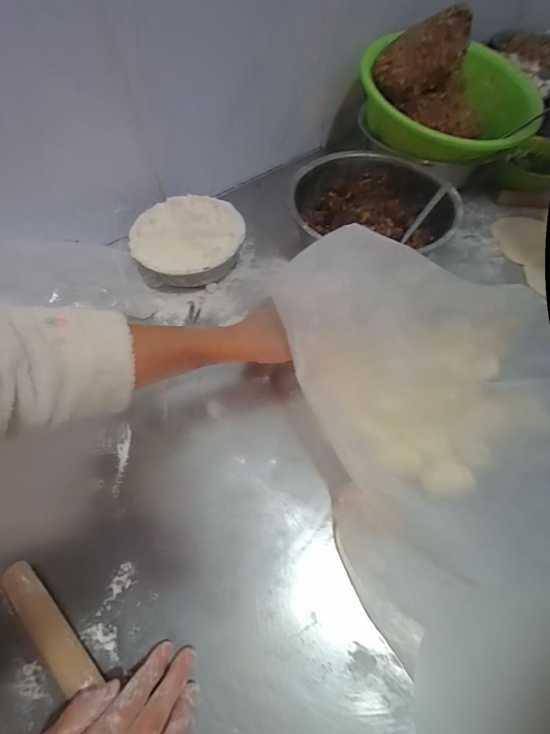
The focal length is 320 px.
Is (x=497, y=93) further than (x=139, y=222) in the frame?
Yes

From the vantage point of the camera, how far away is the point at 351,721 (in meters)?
0.28

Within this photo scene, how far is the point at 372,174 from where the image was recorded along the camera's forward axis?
0.59 m

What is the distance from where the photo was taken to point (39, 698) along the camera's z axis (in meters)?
0.29

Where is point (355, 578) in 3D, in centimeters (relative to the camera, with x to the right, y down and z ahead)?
(8.3, 21.9, 33.3)

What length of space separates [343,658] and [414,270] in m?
0.41

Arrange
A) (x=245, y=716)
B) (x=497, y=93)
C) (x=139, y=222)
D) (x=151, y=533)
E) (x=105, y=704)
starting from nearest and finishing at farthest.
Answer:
1. (x=105, y=704)
2. (x=245, y=716)
3. (x=151, y=533)
4. (x=139, y=222)
5. (x=497, y=93)

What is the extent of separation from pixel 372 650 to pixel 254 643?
0.11 metres

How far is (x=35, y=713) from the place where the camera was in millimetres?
285

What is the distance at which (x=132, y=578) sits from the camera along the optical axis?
1.088 ft

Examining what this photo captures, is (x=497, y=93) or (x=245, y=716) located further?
(x=497, y=93)

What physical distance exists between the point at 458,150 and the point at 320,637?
737mm

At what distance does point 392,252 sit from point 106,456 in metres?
0.43

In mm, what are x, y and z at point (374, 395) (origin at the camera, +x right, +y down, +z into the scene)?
(112, 32, 361)

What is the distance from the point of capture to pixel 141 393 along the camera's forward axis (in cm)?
42.8

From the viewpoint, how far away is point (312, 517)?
360 millimetres

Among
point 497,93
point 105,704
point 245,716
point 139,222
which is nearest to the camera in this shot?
point 105,704

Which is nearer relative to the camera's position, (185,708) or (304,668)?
(185,708)

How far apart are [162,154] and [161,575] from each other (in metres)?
0.70

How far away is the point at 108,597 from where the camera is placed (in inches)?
12.73

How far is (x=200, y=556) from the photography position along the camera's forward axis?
34.9 centimetres

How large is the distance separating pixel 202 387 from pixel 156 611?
247mm

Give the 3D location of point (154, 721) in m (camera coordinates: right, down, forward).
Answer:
(-0.095, 0.278, 0.254)
